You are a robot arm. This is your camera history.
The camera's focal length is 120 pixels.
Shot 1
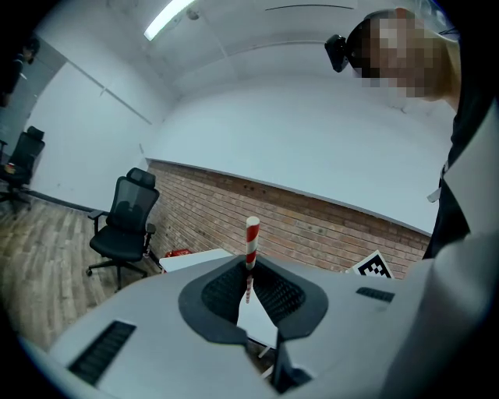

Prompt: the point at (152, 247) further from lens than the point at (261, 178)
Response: yes

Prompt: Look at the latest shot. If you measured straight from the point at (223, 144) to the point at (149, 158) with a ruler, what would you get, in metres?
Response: 1.82 metres

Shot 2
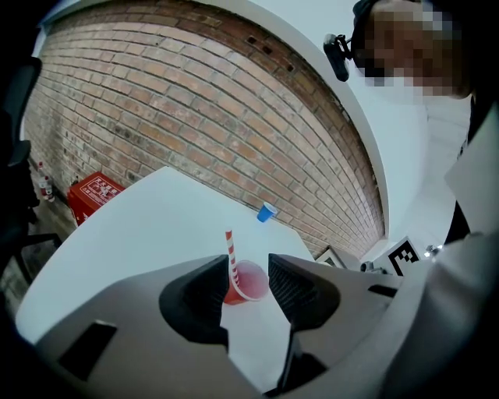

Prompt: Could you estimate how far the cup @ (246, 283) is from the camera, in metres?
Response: 0.19 metres

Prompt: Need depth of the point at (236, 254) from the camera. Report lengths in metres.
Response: 0.31 metres

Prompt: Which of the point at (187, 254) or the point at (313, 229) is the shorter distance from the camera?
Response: the point at (187, 254)

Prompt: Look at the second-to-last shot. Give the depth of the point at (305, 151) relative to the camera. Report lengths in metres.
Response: 0.87 metres

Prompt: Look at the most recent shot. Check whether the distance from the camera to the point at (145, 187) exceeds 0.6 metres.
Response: no

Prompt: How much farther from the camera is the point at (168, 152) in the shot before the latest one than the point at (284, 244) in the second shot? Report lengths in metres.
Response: 1.08 metres

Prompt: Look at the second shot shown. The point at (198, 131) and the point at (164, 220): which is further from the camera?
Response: the point at (198, 131)

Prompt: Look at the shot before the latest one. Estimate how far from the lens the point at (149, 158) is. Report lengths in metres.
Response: 1.85 metres

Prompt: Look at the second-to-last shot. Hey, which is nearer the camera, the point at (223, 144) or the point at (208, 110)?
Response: the point at (223, 144)

